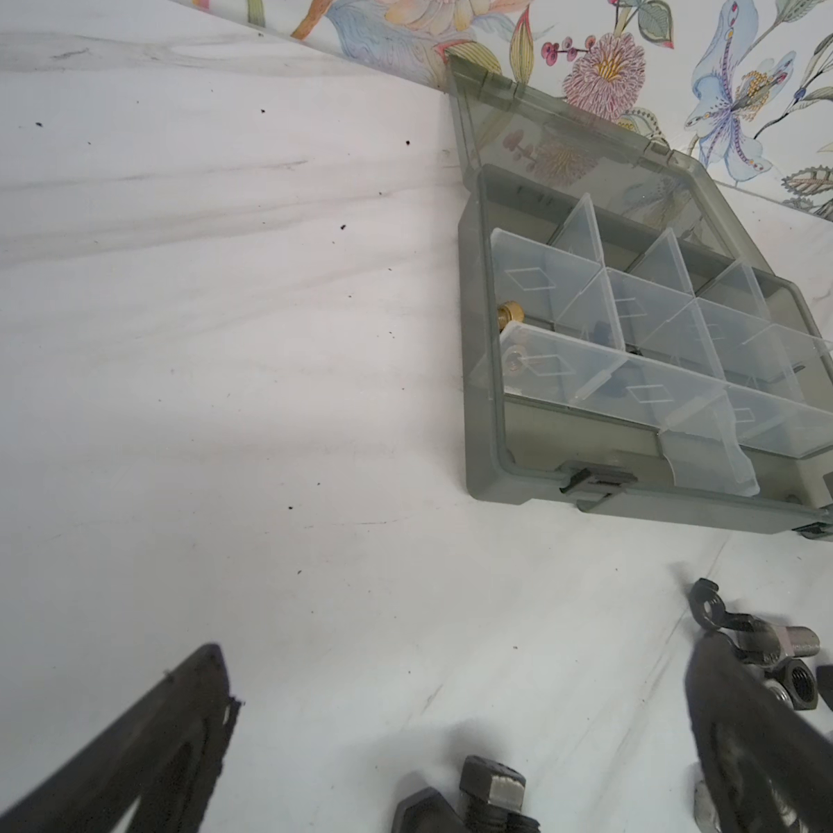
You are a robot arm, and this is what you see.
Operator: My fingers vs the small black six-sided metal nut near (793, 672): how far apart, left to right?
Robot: 18 centimetres to the right
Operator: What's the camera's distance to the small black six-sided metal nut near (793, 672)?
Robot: 25 centimetres
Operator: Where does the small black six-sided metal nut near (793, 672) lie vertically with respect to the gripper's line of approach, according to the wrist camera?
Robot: 15 centimetres down
